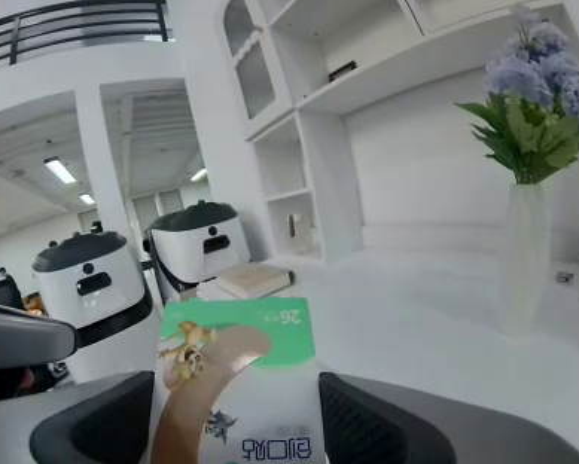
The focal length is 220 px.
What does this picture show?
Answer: A gripper holds a green, white and brown package with cartoon characters on it over a white surface, with white shelves, a vase of flowers and a black-and-white appliance in the background.
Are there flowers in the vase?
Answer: Yes, there are bluish-purple flowers in the vase.
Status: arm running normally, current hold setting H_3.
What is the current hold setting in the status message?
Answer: H_3
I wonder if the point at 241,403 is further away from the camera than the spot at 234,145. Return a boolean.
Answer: False
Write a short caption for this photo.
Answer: A gripper holding a colourful package near a white shelving unit.
